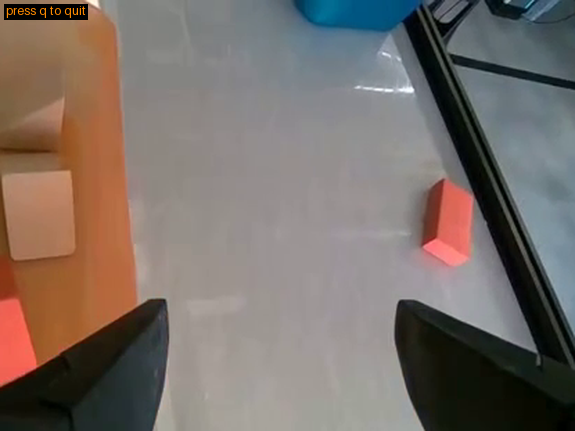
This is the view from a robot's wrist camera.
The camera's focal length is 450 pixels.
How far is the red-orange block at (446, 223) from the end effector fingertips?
259mm

